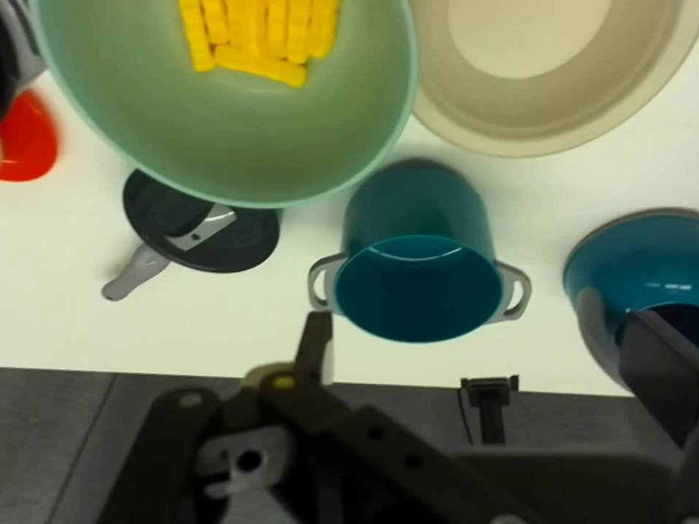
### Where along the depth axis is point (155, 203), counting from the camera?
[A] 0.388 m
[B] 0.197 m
A

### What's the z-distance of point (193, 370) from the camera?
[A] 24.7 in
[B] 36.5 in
A

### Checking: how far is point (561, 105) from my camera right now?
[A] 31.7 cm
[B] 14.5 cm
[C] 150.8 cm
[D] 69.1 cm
A

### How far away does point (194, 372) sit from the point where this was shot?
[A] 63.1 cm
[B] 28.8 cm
A

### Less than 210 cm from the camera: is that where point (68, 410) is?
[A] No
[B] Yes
B

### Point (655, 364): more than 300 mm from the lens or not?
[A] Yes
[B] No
B

